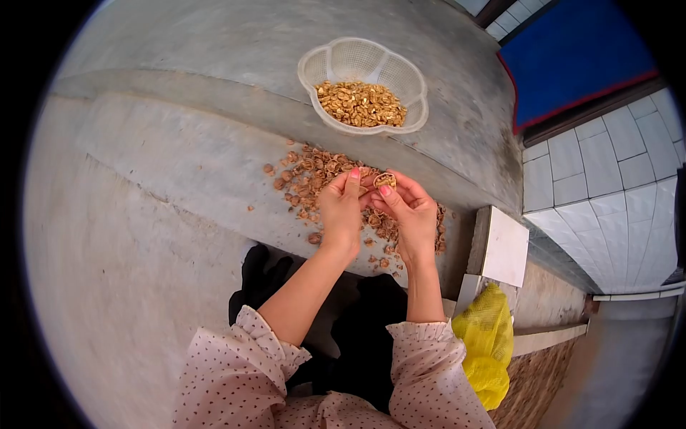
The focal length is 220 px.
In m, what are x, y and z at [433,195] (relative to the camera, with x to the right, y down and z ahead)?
(0.242, -0.076, 0.682)

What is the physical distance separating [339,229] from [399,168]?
1.203 feet

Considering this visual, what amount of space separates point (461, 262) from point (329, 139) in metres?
0.600

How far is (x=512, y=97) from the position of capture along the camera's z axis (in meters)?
0.713

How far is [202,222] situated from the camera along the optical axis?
0.603 m

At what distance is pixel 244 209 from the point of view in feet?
1.747

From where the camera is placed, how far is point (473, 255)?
593 mm

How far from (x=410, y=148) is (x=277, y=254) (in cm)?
45.3

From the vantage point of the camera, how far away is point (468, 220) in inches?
28.81

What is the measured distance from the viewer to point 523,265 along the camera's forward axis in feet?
2.010

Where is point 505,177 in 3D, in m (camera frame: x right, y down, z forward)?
(0.466, -0.133, 0.578)

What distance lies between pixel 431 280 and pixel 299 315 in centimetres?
17.9

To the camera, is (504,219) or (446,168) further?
(504,219)

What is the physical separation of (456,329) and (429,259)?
0.374 metres

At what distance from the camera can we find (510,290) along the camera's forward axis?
583mm

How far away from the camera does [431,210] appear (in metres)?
0.294

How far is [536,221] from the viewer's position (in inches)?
23.45

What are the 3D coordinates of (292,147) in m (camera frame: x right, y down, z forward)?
(-0.190, -0.202, 0.582)

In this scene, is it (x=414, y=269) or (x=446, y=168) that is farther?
(x=446, y=168)

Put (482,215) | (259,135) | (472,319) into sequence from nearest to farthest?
1. (472,319)
2. (259,135)
3. (482,215)

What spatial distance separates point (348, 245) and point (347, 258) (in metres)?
0.018

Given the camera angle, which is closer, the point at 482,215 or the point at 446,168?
the point at 446,168

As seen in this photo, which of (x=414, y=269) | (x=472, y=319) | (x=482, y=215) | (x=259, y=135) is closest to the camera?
(x=414, y=269)
